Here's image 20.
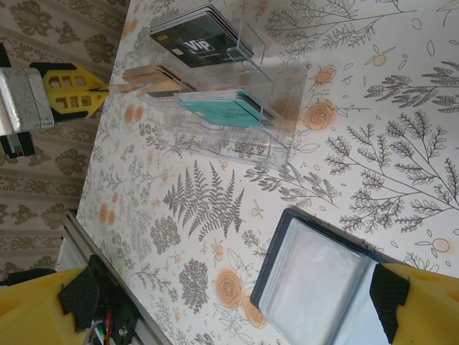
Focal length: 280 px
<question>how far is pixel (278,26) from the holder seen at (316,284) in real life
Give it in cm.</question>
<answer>Approx. 26.7 cm</answer>
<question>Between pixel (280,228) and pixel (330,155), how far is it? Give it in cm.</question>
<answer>Approx. 8.1 cm</answer>
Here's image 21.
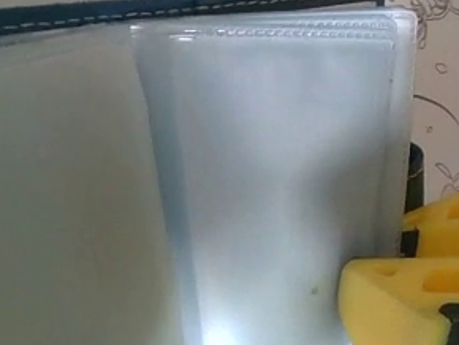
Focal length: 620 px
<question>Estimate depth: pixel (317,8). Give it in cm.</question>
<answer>Approx. 14.8 cm</answer>
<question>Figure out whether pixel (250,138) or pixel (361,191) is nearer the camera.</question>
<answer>Pixel (250,138)</answer>
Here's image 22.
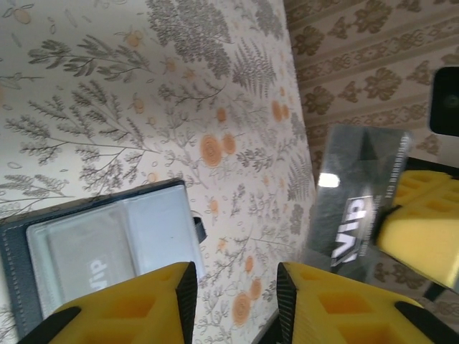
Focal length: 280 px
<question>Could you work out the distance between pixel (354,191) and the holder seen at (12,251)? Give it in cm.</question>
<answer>Approx. 18.9 cm</answer>
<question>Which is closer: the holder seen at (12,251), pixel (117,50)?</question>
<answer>The holder seen at (12,251)</answer>
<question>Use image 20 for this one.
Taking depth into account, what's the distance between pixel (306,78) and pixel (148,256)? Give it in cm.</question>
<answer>Approx. 33.1 cm</answer>
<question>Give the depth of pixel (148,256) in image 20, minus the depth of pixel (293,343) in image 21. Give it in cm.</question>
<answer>28.1 cm</answer>
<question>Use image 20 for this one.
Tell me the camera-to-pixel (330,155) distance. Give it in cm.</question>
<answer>Approx. 24.6 cm</answer>
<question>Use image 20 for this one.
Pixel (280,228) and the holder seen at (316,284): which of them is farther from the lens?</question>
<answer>Pixel (280,228)</answer>
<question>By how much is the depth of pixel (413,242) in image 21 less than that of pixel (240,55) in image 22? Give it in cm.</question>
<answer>26.4 cm</answer>
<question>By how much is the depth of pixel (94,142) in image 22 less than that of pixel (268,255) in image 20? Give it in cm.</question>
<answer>5.3 cm</answer>
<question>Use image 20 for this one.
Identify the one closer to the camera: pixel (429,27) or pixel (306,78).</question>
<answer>Pixel (429,27)</answer>
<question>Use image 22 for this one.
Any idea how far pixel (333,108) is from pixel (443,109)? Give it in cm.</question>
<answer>Approx. 49.5 cm</answer>
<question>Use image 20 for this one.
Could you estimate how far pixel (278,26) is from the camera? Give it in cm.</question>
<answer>Approx. 31.0 cm</answer>
